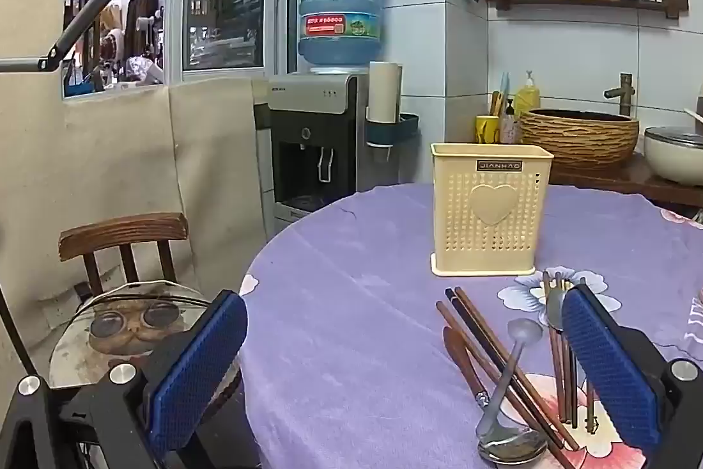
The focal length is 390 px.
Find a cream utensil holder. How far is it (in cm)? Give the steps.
Location: (489, 190)
Edges: (434, 209), (542, 209)
Span in pixels = 542 − 434 = 108 px
True span ≈ 13.0 cm
Depth = focal length × true span ÷ span in pixels = 390 × 13.0 ÷ 108 = 46.9 cm
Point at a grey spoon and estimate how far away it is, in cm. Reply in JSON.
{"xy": [514, 447], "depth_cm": 20.9}
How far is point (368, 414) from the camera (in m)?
0.257
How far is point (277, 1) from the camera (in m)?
1.180
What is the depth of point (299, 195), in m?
1.237
